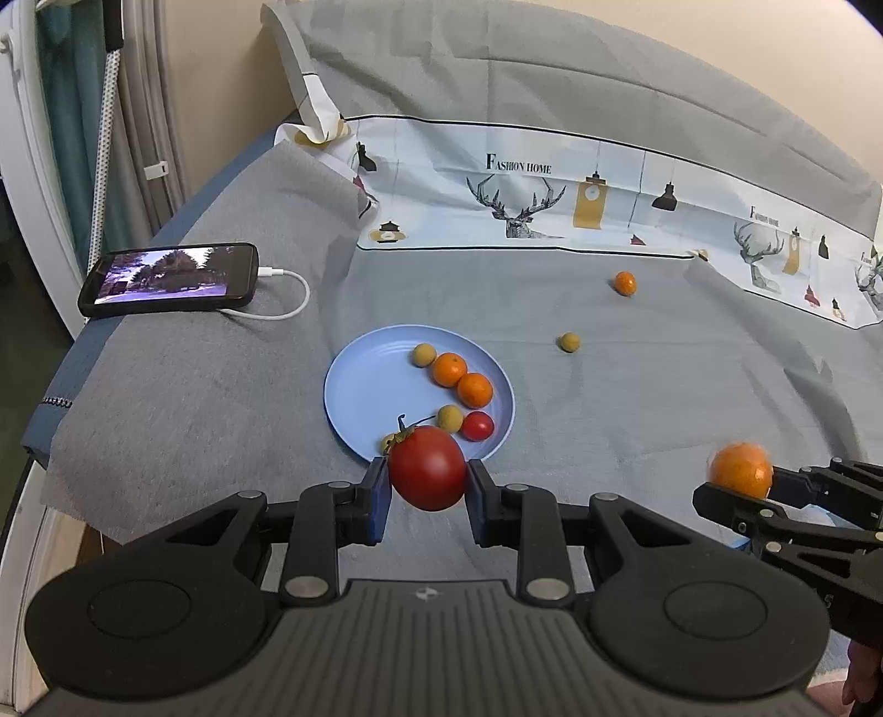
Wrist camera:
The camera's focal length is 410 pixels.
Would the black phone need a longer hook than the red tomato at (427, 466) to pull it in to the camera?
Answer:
yes
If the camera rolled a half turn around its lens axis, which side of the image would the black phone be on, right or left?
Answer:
right
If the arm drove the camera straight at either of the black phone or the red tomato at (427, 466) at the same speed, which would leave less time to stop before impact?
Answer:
the red tomato
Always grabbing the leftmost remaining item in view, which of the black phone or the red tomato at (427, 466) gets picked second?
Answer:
the red tomato
